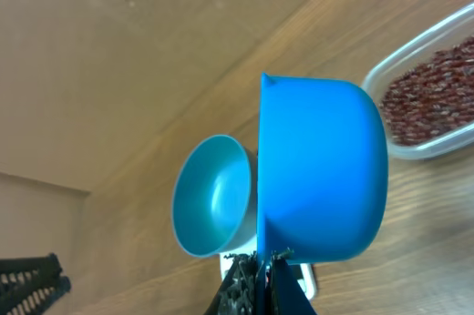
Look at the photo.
required jaw opening for the blue scoop at x=322, y=140:
4.3 cm
est. length of the blue scoop at x=322, y=140:
6.5 cm
depth to the bowl at x=214, y=190:
47.5 cm
